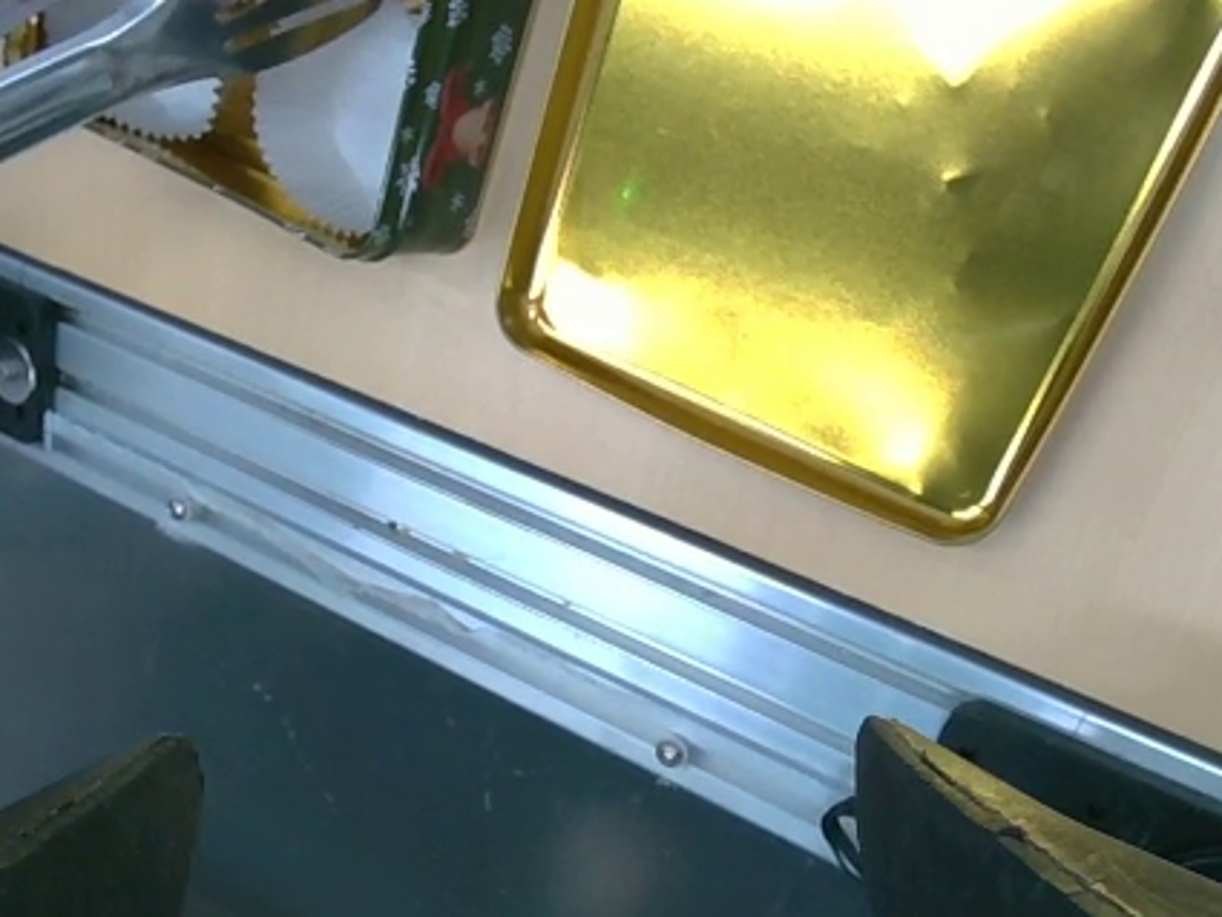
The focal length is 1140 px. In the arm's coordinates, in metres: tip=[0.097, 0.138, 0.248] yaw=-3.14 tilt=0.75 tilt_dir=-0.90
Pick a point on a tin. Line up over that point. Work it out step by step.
Tin: at (458, 81)
Spot straight below the gripper: (928, 467)
Error right in the picture ≈ -0.137 m
Error up in the picture ≈ 0.110 m
Picture right, in the arm's axes = (cos(yaw), sin(yaw)) = (cos(-3.14), sin(-3.14)) = (-1.000, -0.002)
Picture up, in the arm's axes = (-sin(yaw), cos(yaw)) = (0.002, -1.000)
Move = error right × picture right + error up × picture up = -0.137 × (-1.000, -0.002) + 0.110 × (0.002, -1.000) = (0.137, -0.110) m
New position = tip + move = (0.097, 0.138) + (0.137, -0.110) = (0.234, 0.028) m
Distance to move = √(0.137² + (-0.110)²) = 0.176 m
Lined up already (within 0.02 m)? 0.176 ≥ 0.02, so no
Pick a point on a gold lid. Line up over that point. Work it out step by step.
Gold lid: at (904, 168)
Spot straight below the gripper: (928, 467)
Error right in the picture ≈ -0.013 m
Error up in the picture ≈ 0.083 m
Picture right, in the arm's axes = (cos(yaw), sin(yaw)) = (cos(-3.14), sin(-3.14)) = (-1.000, -0.002)
Picture up, in the arm's axes = (-sin(yaw), cos(yaw)) = (0.002, -1.000)
Move = error right × picture right + error up × picture up = -0.013 × (-1.000, -0.002) + 0.083 × (0.002, -1.000) = (0.013, -0.083) m
New position = tip + move = (0.097, 0.138) + (0.013, -0.083) = (0.110, 0.055) m
Distance to move = √(0.013² + (-0.083)²) = 0.084 m
Lined up already (within 0.02 m)? 0.084 ≥ 0.02, so no
